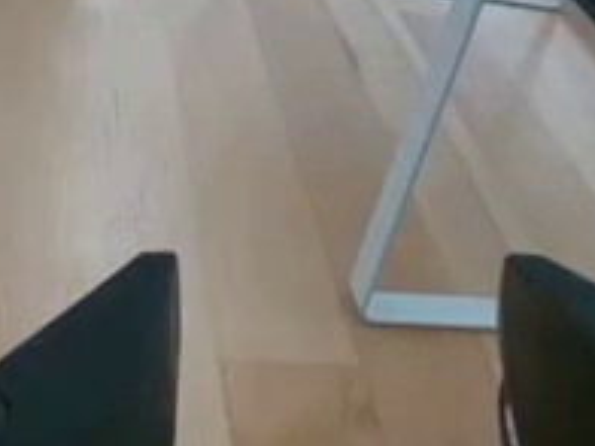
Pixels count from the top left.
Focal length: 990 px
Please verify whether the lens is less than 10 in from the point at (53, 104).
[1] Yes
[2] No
[2]
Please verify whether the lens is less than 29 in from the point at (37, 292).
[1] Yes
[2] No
[1]
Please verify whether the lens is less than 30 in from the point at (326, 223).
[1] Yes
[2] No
[1]
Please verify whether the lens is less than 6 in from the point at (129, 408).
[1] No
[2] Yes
[2]
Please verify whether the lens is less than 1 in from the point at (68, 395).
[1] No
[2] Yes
[1]
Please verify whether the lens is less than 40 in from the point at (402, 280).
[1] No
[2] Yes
[2]
